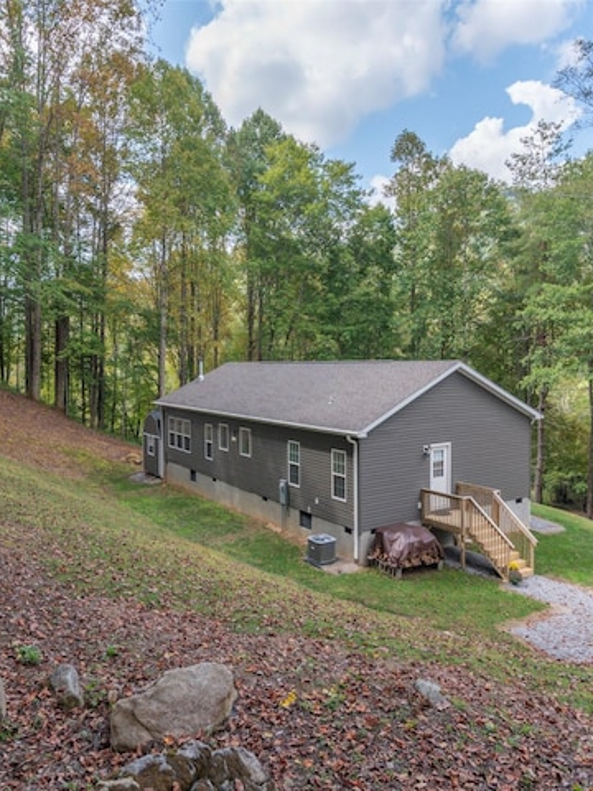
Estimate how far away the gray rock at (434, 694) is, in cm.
469.1
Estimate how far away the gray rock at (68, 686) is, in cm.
388.7
